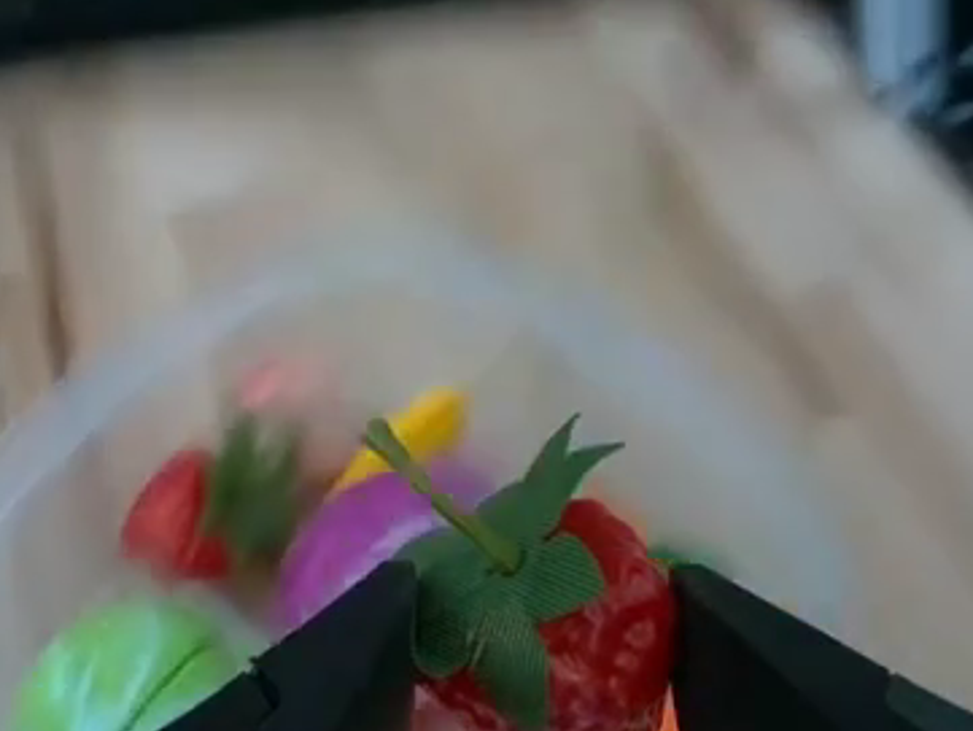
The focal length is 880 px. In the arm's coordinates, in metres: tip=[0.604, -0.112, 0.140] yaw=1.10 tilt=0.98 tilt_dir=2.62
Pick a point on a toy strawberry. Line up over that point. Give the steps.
Toy strawberry: pixel (545, 600)
Where the gripper would land: (541, 601)
Gap right in the image: about -0.002 m
Gap up in the image: about -0.005 m
Image right, in the arm's axes = (cos(yaw), sin(yaw)) = (cos(1.10), sin(1.10)) = (0.454, 0.891)
Image up, in the arm's axes = (-sin(yaw), cos(yaw)) = (-0.891, 0.454)
Move = gap right * image right + gap up * image up = -0.002 * (0.454, 0.891) + (-0.005) * (-0.891, 0.454) = (0.004, -0.004) m
New position = tip + move = (0.604, -0.112) + (0.004, -0.004) = (0.608, -0.116) m
Length of the move = sqrt(0.004^2 + (-0.004)^2) = 0.006 m
Already lined up (within 0.02 m)? 0.006 < 0.02, so yes
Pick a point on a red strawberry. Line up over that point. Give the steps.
Red strawberry: pixel (216, 508)
Where the gripper would land: (541, 601)
Gap right in the image: about -0.065 m
Gap up in the image: about 0.063 m
Image right, in the arm's axes = (cos(yaw), sin(yaw)) = (cos(1.10), sin(1.10)) = (0.454, 0.891)
Image up, in the arm's axes = (-sin(yaw), cos(yaw)) = (-0.891, 0.454)
Move = gap right * image right + gap up * image up = -0.065 * (0.454, 0.891) + 0.063 * (-0.891, 0.454) = (-0.086, -0.029) m
New position = tip + move = (0.604, -0.112) + (-0.086, -0.029) = (0.518, -0.141) m
Length of the move = sqrt((-0.086)^2 + (-0.029)^2) = 0.091 m
Already lined up (within 0.02 m)? 0.091 >= 0.02, so no
